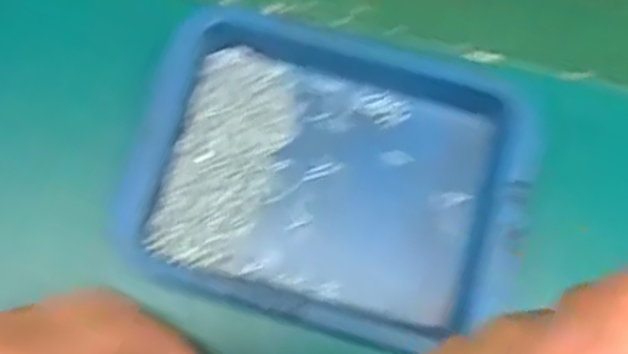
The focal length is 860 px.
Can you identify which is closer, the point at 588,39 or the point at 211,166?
the point at 211,166

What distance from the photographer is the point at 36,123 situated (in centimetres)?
71.8

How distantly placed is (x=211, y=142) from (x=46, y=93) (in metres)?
0.40

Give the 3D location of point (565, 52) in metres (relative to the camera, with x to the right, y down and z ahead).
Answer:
(0.113, -0.057, 0.397)

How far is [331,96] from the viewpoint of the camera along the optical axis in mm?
376

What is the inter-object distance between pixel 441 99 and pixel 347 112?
4.1cm

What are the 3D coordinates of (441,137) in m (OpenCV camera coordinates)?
(0.054, -0.017, 0.373)

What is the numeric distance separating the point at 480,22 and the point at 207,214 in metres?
0.15

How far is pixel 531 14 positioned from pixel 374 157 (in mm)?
103

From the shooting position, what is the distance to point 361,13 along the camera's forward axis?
1.272 feet

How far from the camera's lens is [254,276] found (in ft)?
1.18

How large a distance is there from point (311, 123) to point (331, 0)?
59 mm

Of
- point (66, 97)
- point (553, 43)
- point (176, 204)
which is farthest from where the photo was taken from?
point (66, 97)

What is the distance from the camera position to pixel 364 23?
387mm

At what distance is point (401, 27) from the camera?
388 mm

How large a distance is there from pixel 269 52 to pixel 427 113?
0.242ft

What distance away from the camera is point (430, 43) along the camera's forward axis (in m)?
0.39

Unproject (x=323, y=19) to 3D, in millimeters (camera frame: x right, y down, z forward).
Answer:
(4, -71, 385)

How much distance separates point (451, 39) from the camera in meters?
0.39

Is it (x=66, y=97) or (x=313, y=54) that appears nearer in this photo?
(x=313, y=54)

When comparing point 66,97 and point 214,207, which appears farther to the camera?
point 66,97

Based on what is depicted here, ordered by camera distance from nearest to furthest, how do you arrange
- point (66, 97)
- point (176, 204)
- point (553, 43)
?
point (176, 204), point (553, 43), point (66, 97)

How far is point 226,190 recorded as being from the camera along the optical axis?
360 millimetres
